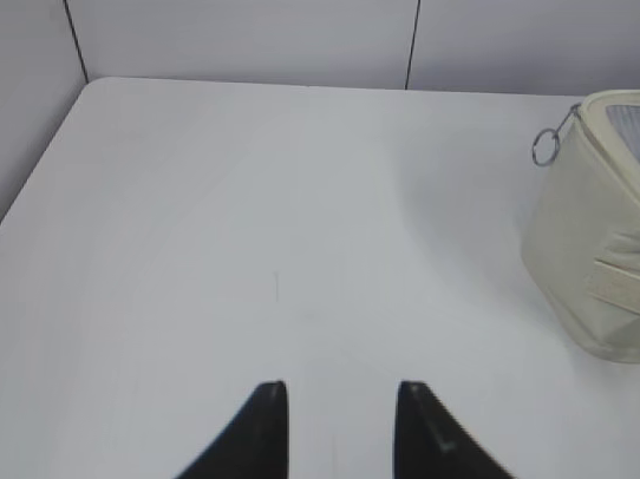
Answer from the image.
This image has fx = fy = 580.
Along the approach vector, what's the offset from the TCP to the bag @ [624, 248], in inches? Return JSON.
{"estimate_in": 9.7}
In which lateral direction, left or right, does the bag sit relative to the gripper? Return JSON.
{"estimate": "right"}
